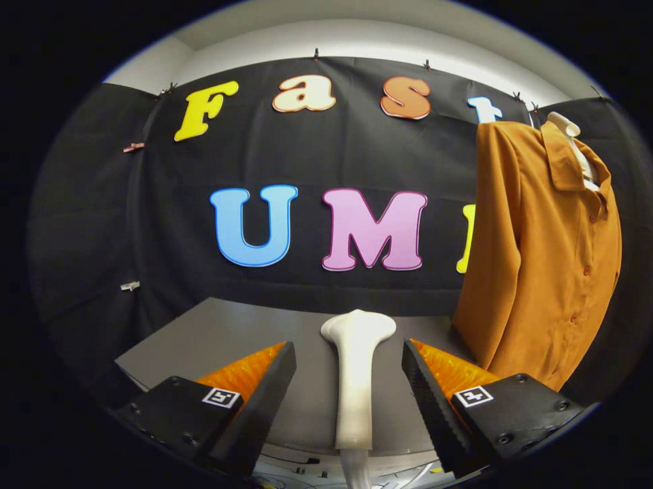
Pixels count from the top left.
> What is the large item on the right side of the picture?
It is a long-sleeved collared shirt on a hanger.
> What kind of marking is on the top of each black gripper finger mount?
A black-and-white square marker
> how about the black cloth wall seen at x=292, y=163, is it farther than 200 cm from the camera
No.
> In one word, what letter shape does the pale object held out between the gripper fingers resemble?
T
